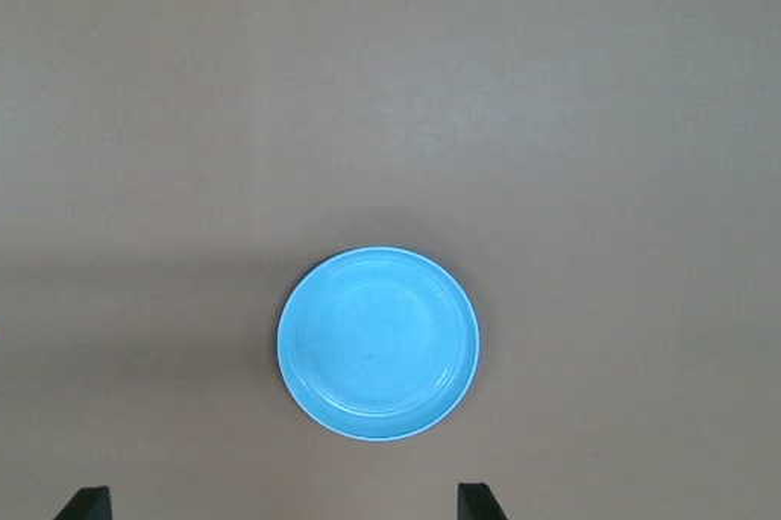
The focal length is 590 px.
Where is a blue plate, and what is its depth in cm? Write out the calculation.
Position in the image: (378, 343)
Edge pixels: (278, 344), (479, 344)
Span in pixels = 479 - 278 = 201 px
Real span ≈ 19.8 cm
Distance from the camera = focal length * real span / span in pixels = 590 * 19.8 / 201 = 58.1 cm
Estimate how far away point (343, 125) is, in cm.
56.2
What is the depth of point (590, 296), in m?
0.582
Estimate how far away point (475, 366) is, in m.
0.575
